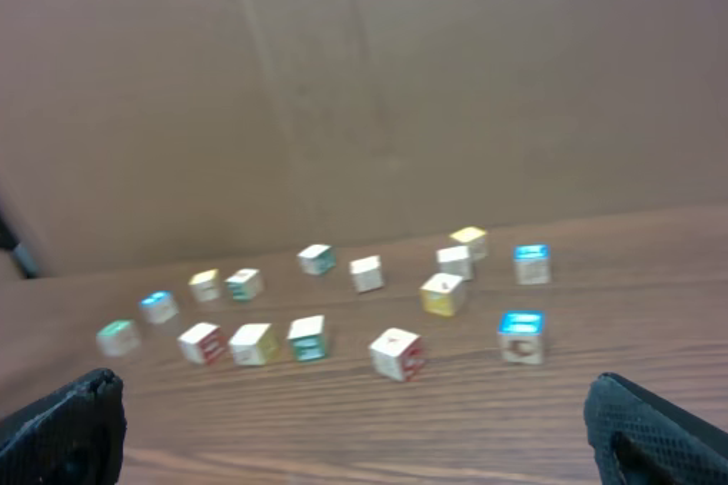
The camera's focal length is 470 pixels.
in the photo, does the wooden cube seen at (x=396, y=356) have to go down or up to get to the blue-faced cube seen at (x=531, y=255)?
Up.
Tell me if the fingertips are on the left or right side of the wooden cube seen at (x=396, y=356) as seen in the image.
Left.
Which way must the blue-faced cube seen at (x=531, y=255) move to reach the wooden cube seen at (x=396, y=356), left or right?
Left.
